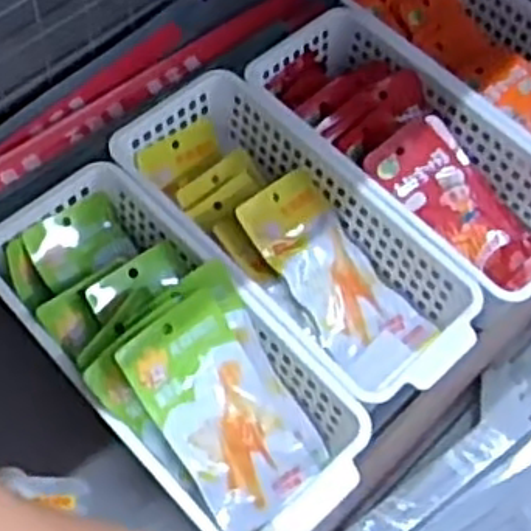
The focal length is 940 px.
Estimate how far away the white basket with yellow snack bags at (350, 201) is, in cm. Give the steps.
Edges: (167, 97), (447, 372)
True size ~ 30.4 cm
Apparent size = sqrt((447 - 167)**2 + (372 - 97)**2) = 392 px
Distance = focal length * true size / apparent size = 940 * 30.4 / 392 = 72.9 cm
